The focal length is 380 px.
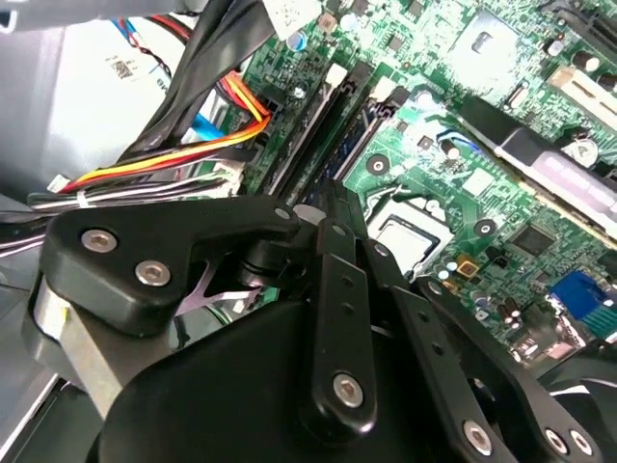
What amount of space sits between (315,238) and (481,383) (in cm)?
6.1

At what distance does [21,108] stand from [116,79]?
11.0 cm

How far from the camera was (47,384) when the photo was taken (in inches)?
7.90

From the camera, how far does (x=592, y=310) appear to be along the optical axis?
0.21m

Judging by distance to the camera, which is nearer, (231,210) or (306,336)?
(306,336)

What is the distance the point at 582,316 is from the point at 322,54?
20.3 cm

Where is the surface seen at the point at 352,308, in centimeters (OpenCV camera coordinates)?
(1.0, 1.8, 8.6)

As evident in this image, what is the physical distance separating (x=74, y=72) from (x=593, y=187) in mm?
240

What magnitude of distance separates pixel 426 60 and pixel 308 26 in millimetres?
56

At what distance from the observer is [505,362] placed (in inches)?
3.96

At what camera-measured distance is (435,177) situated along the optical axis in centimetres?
20.4

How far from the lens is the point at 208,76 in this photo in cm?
11.6

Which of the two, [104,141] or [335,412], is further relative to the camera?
[104,141]

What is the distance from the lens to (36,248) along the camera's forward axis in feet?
0.60

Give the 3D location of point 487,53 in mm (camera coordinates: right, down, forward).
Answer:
(81, -79, 170)

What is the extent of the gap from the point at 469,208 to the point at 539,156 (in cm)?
9.0

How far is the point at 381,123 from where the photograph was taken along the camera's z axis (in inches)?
7.32

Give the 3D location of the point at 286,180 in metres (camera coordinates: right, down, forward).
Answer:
(-0.011, -0.025, 0.199)

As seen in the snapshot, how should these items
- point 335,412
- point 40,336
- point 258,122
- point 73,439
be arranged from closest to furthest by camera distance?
point 335,412, point 40,336, point 258,122, point 73,439

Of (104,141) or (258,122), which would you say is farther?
(104,141)

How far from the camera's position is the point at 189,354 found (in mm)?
66

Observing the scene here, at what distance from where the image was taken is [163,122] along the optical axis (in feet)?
0.44

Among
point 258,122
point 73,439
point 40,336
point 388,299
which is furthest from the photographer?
point 73,439
